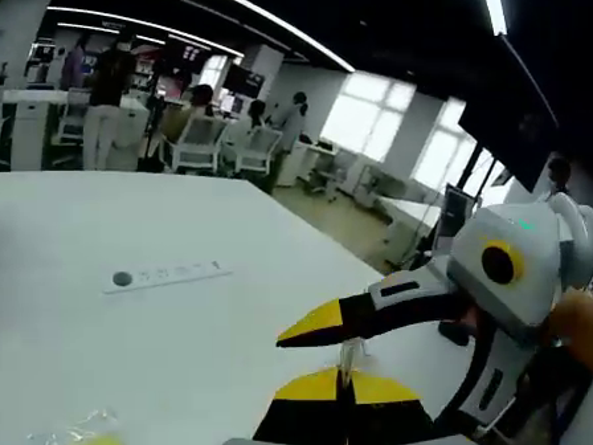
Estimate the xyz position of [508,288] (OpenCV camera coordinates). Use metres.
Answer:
(0.109, 0.033, 0.112)

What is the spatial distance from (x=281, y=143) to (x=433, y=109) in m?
2.980

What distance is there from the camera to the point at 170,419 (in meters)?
0.249

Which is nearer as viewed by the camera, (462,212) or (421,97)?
(462,212)

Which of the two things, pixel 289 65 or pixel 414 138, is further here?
pixel 289 65

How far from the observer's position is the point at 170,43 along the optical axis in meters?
2.433

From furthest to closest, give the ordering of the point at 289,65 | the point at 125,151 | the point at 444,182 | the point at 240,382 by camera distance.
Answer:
the point at 289,65, the point at 444,182, the point at 125,151, the point at 240,382

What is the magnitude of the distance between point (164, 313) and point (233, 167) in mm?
2867

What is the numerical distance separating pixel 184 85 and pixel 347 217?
298.7 cm

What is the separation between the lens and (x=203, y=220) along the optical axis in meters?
0.762

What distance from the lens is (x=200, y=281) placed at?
0.522 m

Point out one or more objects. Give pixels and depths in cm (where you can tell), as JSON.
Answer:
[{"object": "wide white worktop", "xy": [61, 346]}, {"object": "flat white strip", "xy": [167, 276], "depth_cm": 49.6}]

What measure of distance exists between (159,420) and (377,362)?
15.35 inches

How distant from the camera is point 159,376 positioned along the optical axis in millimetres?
299

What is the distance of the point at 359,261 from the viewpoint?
0.872 meters

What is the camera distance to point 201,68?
2.924 metres

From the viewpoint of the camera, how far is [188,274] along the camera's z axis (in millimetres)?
528

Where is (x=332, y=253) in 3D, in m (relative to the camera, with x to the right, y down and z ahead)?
(0.112, 0.097, 0.864)
